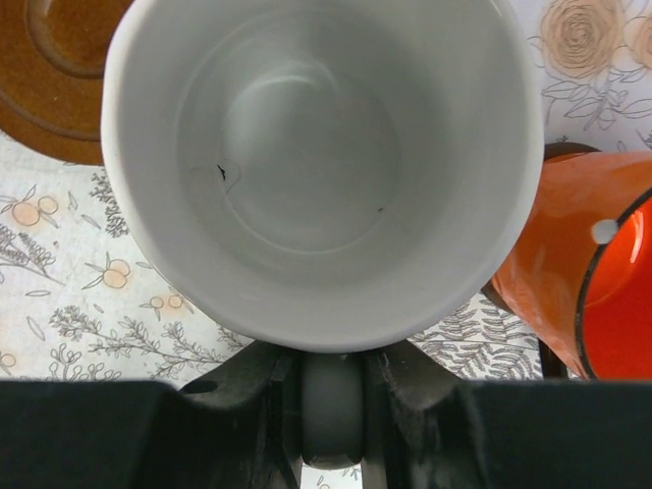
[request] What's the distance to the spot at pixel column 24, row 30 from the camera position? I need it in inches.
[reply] 6.9 inches
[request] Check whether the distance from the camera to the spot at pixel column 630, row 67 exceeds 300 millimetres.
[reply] no
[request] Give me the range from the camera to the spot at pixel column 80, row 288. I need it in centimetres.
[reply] 21.3 centimetres
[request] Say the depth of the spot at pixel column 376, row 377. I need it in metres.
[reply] 0.085 metres
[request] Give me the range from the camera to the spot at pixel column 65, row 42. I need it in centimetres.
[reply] 18.0 centimetres
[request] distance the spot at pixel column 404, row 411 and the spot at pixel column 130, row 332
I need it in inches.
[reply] 7.6 inches
